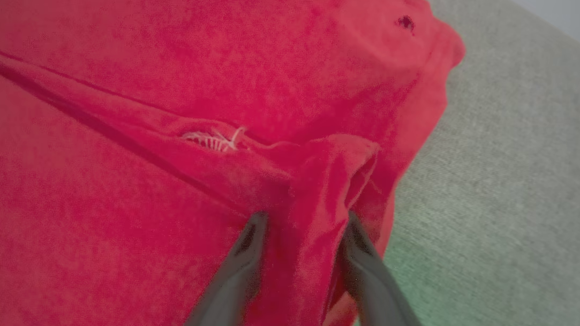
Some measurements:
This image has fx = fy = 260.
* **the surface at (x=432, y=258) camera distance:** 10.9 cm
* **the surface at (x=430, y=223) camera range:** 11.4 cm
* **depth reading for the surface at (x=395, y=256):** 10.8 cm
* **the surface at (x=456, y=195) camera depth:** 11.9 cm
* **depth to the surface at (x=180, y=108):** 12.5 cm
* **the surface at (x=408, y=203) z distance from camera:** 11.5 cm
